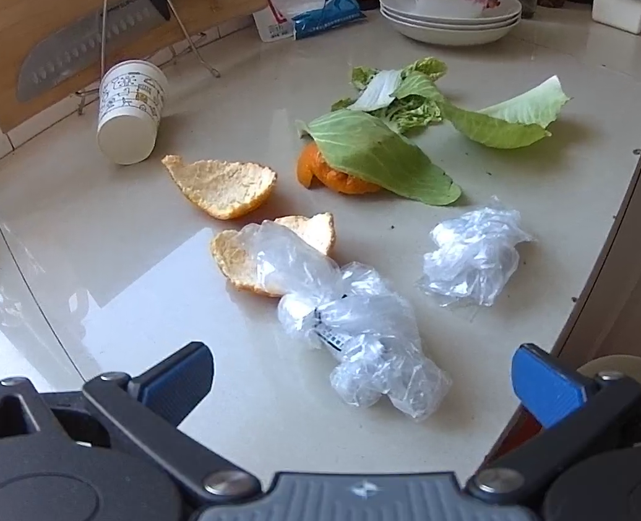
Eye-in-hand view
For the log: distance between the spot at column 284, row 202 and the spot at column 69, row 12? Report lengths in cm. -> 32
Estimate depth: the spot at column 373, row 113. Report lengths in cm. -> 38
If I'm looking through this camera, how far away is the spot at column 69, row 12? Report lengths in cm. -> 37
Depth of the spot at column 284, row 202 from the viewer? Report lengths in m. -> 0.32
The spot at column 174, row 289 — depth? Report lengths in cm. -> 27
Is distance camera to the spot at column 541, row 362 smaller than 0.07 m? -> Nope.
